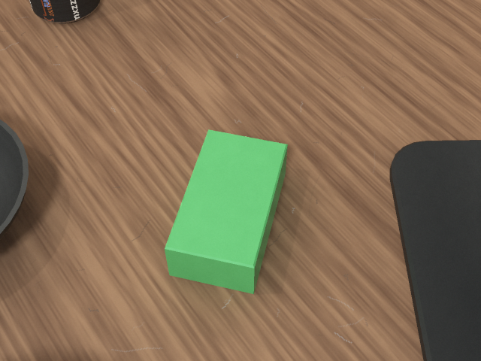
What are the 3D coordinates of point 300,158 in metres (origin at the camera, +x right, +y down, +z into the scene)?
(0.038, -0.014, 0.422)

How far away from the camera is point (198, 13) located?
0.51 meters

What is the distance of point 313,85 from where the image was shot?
0.46m

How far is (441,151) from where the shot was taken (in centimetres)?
41.2

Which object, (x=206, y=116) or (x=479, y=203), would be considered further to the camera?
(x=206, y=116)

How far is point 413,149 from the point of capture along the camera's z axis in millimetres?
413

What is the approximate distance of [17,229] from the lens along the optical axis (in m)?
0.39

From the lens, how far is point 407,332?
351mm

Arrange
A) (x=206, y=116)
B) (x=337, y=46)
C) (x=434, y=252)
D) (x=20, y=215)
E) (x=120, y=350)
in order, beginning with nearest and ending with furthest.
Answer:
(x=120, y=350), (x=434, y=252), (x=20, y=215), (x=206, y=116), (x=337, y=46)

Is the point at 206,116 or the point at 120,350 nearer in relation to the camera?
the point at 120,350

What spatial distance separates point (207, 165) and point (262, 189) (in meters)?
0.04

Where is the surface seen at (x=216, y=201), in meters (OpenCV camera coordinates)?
(-0.013, 0.012, 0.364)

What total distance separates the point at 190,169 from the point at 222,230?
0.07 m

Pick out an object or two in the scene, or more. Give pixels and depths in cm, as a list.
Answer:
- block [228, 211]: 36.1 cm

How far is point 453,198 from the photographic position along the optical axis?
39.0 centimetres

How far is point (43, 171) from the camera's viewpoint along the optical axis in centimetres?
41.6

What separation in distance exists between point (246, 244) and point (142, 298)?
67 millimetres

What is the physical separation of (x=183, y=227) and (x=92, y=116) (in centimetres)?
13.2
